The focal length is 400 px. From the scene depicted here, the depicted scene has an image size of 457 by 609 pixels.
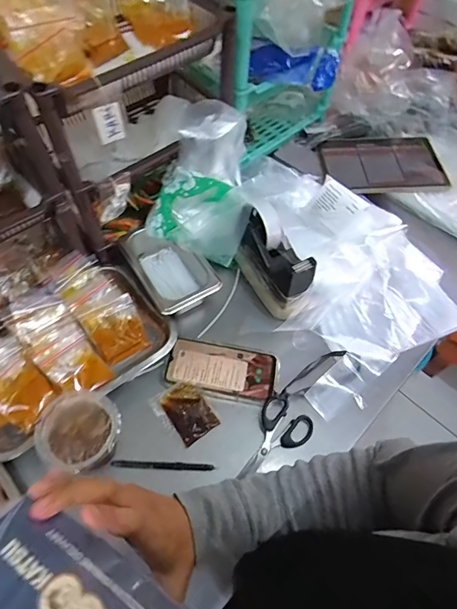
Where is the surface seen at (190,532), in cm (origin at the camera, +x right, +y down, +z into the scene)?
(-3.2, 19.1, 33.5)

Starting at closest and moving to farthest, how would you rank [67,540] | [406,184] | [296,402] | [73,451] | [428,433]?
1. [67,540]
2. [73,451]
3. [296,402]
4. [406,184]
5. [428,433]

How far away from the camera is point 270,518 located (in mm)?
358

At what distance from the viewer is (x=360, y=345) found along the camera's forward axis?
2.034 feet

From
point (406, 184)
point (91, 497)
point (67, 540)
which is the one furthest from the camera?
point (406, 184)

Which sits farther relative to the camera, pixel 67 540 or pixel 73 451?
pixel 73 451

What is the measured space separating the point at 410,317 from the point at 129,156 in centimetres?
51.3

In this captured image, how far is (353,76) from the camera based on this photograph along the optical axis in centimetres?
78.4

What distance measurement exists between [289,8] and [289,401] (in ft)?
1.765

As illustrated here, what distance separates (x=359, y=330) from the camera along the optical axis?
0.635 metres

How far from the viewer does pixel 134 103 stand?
68.7 cm

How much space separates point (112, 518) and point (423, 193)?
77.1 cm

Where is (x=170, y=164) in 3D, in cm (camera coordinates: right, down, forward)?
(-9.1, -21.9, 62.4)

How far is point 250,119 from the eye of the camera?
892 millimetres

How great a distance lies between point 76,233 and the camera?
586 mm

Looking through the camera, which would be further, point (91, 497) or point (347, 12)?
point (347, 12)

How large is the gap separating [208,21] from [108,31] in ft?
0.436

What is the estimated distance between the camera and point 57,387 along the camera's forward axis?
0.555 meters

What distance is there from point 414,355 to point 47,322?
22.09 inches

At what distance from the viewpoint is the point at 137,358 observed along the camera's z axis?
601mm

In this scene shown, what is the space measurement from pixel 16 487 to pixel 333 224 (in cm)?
61.1

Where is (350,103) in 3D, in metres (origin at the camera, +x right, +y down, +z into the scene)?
(0.252, -0.414, 0.824)

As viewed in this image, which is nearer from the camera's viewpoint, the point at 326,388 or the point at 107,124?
the point at 107,124
